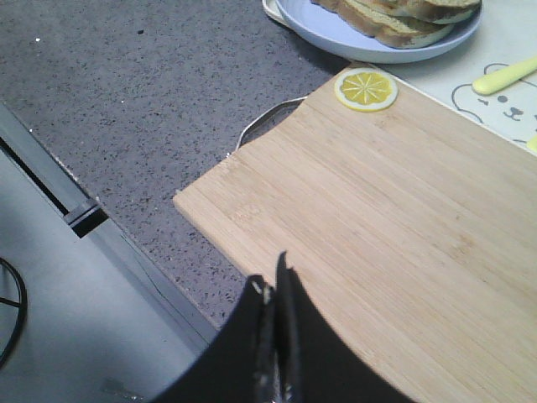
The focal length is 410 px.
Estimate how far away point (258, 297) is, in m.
0.097
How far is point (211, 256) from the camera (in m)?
0.318
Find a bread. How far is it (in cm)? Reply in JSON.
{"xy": [401, 33], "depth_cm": 41.5}
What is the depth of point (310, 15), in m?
0.471
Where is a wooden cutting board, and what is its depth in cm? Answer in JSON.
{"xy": [399, 209], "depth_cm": 31.9}
